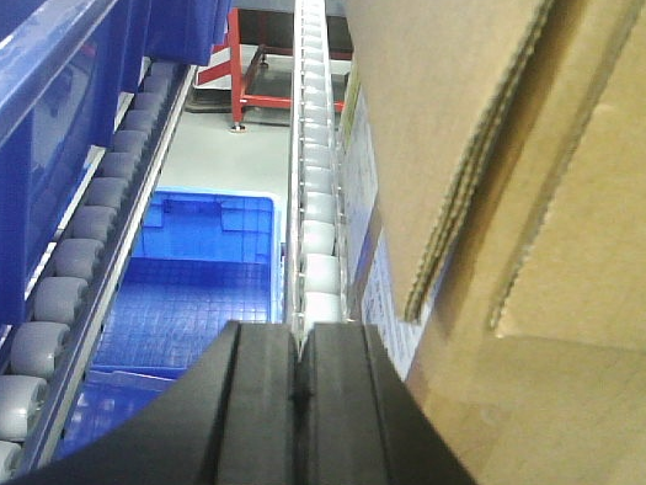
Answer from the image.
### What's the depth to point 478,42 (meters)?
It's roughly 0.17 m from the lens.

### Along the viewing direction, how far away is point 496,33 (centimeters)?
15 cm from the camera.

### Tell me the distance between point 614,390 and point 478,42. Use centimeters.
Just about 11 cm.

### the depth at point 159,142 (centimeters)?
That's 53 cm.

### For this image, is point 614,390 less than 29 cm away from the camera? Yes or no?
yes

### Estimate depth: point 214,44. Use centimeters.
Its depth is about 68 cm.

